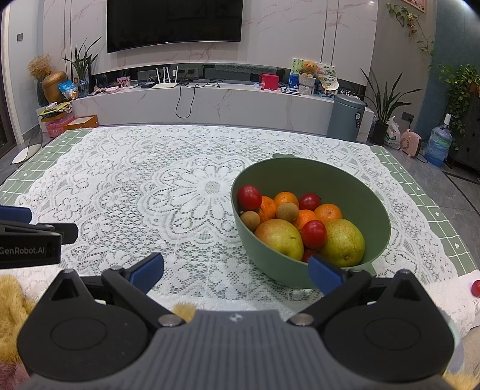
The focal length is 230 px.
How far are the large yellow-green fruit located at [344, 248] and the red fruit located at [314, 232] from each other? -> 0.041 m
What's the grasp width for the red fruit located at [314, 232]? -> 0.029 m
